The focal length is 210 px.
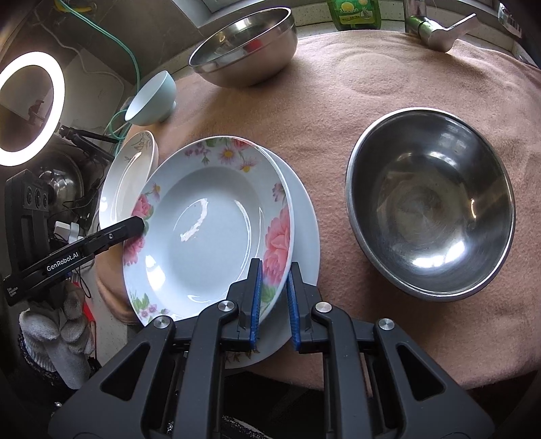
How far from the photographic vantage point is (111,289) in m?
0.26

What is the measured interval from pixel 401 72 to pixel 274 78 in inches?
6.06

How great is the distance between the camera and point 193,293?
0.16m

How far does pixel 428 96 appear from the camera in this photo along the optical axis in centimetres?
13.9

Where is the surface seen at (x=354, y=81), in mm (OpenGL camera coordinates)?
(88, 140, -176)

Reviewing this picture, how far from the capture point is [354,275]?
0.447 feet

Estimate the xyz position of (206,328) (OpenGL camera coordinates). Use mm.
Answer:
(-22, -39, -62)

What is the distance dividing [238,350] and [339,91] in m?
0.22

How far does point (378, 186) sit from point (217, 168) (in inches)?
5.02

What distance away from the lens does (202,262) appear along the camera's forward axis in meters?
0.17

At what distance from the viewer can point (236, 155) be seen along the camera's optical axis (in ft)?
0.51

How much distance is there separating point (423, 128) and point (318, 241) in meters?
0.10

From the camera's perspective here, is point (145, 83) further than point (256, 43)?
Yes

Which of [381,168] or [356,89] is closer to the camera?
[381,168]

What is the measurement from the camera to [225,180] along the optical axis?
171mm

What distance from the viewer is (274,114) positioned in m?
0.20

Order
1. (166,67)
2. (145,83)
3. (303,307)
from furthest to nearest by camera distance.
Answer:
(145,83)
(166,67)
(303,307)

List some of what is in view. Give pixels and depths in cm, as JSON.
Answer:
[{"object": "plain white plate", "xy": [304, 216], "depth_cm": 12.8}, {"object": "floral plate", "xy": [210, 223], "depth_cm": 17.6}]
